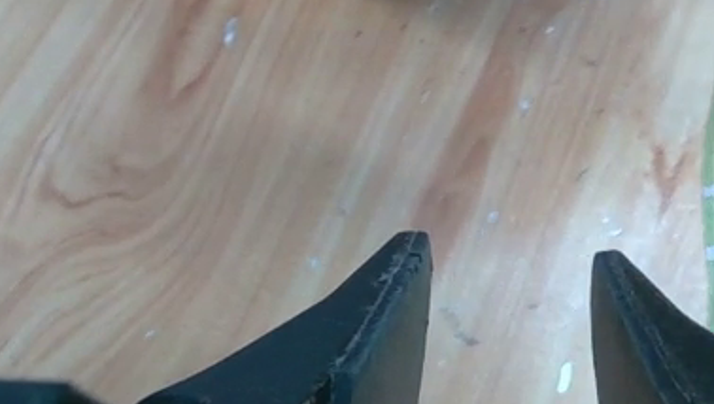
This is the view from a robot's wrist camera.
> From where this photo was taken, how far away is the surface at x=442, y=33? Use millimeters. Tell me briefly.
Around 272 mm.
> between the surface at x=8, y=214 and the surface at x=412, y=361 which is further from camera
Tell me briefly.
The surface at x=8, y=214 is the farther one.
> How much distance separates the camera from the surface at x=65, y=325? Use millimeters. Tell me briefly.
Somewhere near 250 mm.
> Where along the depth axis is the surface at x=527, y=102, counting from the camera? Use millimeters. Tell me briefly.
Somewhere near 266 mm.
> Is the separation between the surface at x=333, y=138 and the camera under 380 mm?
yes
